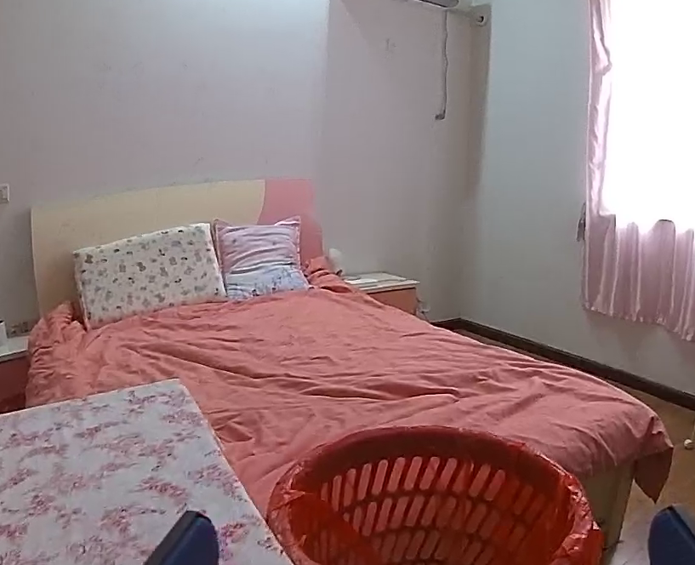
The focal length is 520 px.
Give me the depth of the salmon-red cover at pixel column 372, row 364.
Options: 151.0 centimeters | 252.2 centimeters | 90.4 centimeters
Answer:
151.0 centimeters
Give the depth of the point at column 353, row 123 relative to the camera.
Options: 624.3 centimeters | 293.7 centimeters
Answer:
293.7 centimeters
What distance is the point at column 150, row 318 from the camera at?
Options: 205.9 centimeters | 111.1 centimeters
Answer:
205.9 centimeters
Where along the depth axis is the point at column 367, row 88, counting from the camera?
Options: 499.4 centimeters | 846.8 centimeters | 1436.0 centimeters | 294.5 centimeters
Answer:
294.5 centimeters
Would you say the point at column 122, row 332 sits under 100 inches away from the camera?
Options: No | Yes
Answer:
Yes
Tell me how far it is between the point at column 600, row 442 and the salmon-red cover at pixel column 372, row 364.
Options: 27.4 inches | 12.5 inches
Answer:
27.4 inches
